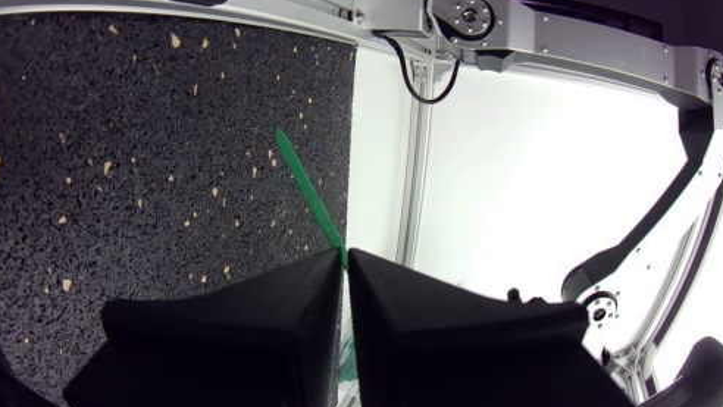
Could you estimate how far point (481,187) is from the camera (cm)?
71.3

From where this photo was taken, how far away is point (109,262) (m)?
0.124

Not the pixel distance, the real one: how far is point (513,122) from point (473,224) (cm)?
24.8

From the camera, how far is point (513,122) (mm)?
638

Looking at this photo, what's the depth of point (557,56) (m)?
0.227

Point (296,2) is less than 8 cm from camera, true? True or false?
false

